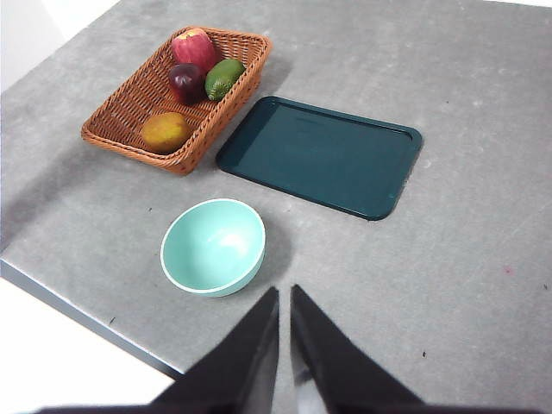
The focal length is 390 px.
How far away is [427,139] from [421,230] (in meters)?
0.152

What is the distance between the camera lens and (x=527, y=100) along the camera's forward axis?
0.560 m

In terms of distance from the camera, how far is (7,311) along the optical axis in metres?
0.487

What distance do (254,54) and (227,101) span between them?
135 millimetres

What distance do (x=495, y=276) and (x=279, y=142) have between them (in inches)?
13.06

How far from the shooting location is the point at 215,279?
461 mm

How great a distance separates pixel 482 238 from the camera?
449 mm

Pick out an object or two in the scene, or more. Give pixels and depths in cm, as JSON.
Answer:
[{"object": "green fruit", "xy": [225, 78], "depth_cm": 60.0}, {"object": "yellow-brown fruit", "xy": [165, 131], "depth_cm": 55.9}, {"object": "dark purple fruit", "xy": [187, 82], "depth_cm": 60.7}, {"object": "flat dark tray", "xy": [319, 155], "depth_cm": 55.6}, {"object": "red apple", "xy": [196, 45], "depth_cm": 63.5}, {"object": "counter", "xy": [483, 260], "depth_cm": 43.5}]

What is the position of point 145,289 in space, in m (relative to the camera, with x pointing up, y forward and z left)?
(-0.102, 0.477, 0.168)

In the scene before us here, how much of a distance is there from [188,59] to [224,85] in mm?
95

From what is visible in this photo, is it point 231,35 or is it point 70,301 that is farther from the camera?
point 231,35

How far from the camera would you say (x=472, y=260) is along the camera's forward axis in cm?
43.6

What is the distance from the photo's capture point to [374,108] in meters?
0.597

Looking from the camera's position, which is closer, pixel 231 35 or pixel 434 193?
pixel 434 193

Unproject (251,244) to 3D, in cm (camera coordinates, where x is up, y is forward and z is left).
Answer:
(-4.7, 47.2, 3.8)

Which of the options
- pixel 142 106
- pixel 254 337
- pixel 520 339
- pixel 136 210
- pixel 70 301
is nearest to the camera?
pixel 254 337

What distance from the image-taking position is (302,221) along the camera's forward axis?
500 millimetres

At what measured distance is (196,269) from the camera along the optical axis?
0.469 metres
